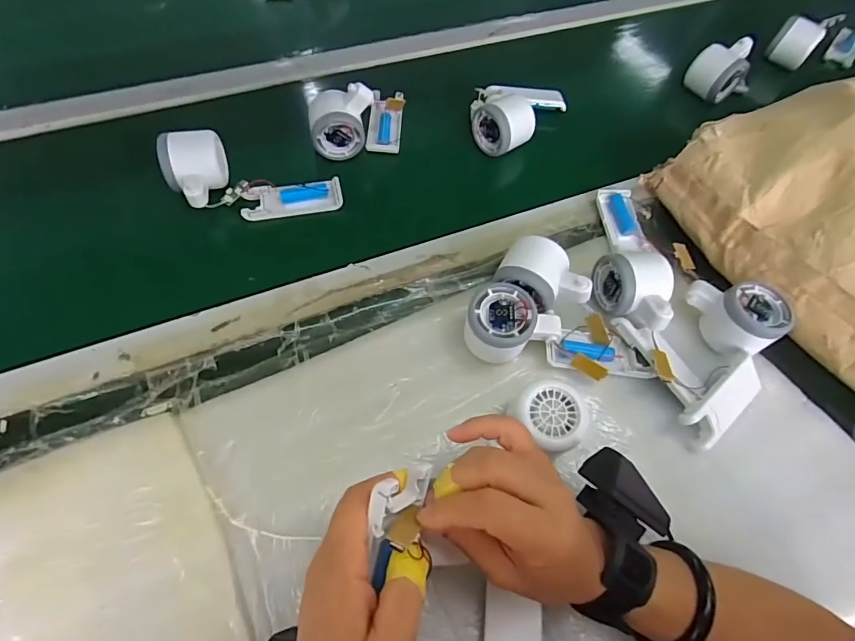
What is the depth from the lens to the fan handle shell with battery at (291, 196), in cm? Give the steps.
Edge pixels: (240, 210), (342, 195)
Physical size parallel to the image plane: about 11.2 cm
Size in the image = sqrt((342 - 240)^2 + (210 - 195)^2) = 103 px
Focal length: about 460 px
Depth = focal length * physical size / size in the image = 460 * 11.2 / 103 = 50.0 cm
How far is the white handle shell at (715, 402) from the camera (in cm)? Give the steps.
Edge pixels: (758, 376), (693, 447)
Physical size parallel to the image plane: about 8.5 cm
Size in the image = sqrt((758 - 693)^2 + (447 - 376)^2) = 96 px
Depth = focal length * physical size / size in the image = 460 * 8.5 / 96 = 40.7 cm
